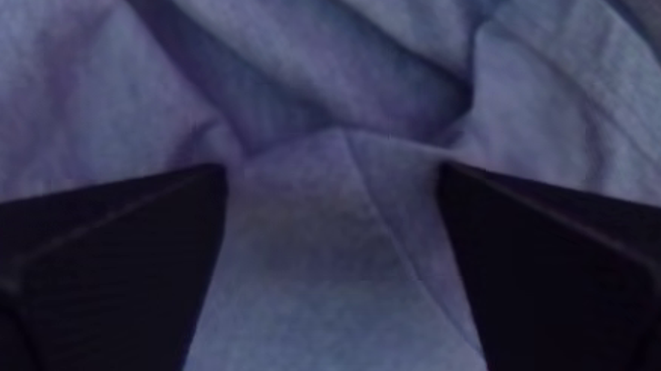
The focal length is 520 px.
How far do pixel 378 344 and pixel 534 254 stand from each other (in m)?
0.079

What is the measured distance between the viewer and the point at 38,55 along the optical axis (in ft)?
0.333

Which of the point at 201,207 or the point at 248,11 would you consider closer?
the point at 201,207

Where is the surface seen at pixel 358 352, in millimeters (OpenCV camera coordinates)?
(7, 48, 142)

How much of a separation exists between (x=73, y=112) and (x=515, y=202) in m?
0.102

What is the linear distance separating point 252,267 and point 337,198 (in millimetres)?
29

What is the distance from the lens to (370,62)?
13.9 cm

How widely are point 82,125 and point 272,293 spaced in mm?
65

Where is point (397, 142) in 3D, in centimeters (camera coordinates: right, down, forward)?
(1.6, -1.0, 12.3)

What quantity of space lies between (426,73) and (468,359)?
8.5 centimetres

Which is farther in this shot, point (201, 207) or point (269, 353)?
point (269, 353)

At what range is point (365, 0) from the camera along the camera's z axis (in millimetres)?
127

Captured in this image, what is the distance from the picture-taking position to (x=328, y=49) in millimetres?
134

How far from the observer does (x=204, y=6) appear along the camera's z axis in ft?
0.394

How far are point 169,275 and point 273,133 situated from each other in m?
0.065

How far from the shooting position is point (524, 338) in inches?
3.05

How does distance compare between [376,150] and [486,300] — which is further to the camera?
[376,150]

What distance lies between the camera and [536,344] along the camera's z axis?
0.073 m

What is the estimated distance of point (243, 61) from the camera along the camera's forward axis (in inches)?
5.20

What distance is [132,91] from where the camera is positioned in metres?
0.120

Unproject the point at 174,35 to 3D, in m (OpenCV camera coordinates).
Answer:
(-0.041, -0.038, 0.128)
